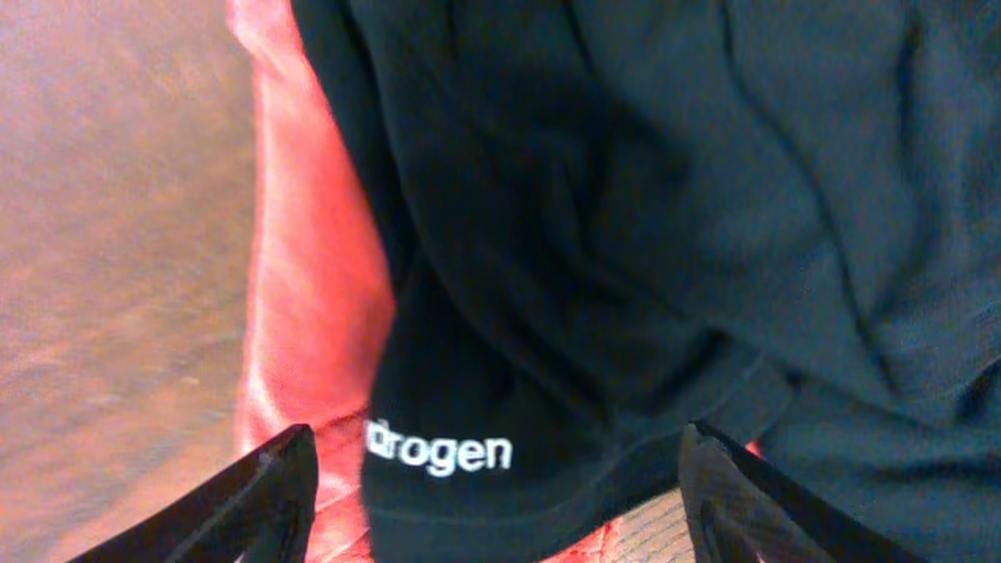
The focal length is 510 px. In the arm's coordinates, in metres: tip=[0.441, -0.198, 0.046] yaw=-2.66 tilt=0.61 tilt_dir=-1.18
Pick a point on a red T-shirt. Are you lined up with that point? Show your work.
Red T-shirt: at (305, 282)
Spot straight below the gripper: (488, 445)
Offset right in the image ≈ -0.049 m
Offset up in the image ≈ 0.042 m
Image right, in the arm's axes = (cos(yaw), sin(yaw)) = (cos(-2.66), sin(-2.66)) = (-0.886, -0.463)
Image up, in the arm's axes = (-sin(yaw), cos(yaw)) = (0.463, -0.886)
Move = offset right · image right + offset up · image up = -0.049 · (-0.886, -0.463) + 0.042 · (0.463, -0.886) = (0.063, -0.015) m
Goal = tip + move = (0.441, -0.198) + (0.063, -0.015) = (0.504, -0.213) m
Distance to move = √(0.063² + (-0.015)²) = 0.065 m
Lined up (within 0.02 m)? 0.065 ≥ 0.02, so no
